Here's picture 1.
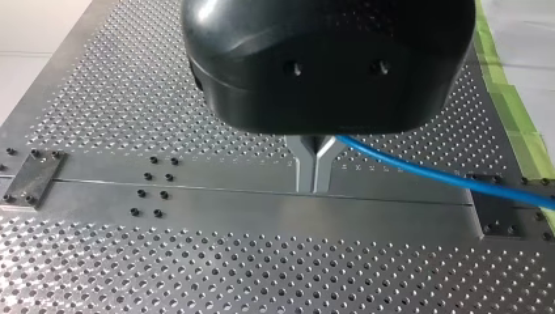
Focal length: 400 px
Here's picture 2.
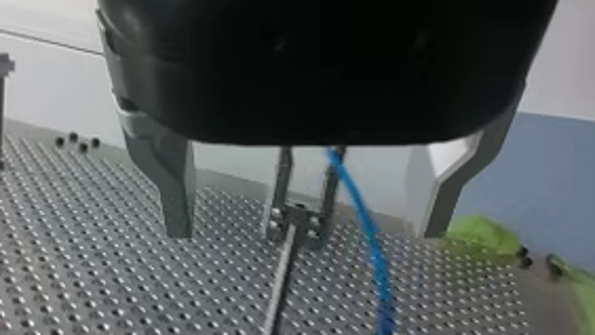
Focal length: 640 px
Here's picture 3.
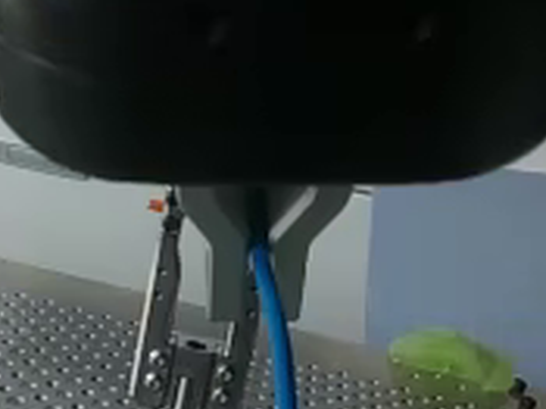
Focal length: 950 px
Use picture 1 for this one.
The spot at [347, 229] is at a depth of 50.8 cm.
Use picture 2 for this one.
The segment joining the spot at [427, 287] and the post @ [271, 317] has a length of 25.7 cm.
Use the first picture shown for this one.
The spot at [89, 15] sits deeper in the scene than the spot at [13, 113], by 19.0 cm.
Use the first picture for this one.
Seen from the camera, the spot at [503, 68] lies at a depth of 72.9 cm.
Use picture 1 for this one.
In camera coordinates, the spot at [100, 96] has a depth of 66.6 cm.
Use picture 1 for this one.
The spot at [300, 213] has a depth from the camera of 52.2 cm.
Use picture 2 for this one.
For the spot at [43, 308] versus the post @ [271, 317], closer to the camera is the post @ [271, 317].
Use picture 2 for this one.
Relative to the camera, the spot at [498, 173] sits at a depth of 93.3 cm.
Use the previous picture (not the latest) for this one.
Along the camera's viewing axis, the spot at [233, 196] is 67.2 cm out.
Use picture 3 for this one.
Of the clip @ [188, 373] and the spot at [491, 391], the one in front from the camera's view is the clip @ [188, 373].
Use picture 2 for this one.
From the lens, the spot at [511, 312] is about 54.2 cm away.
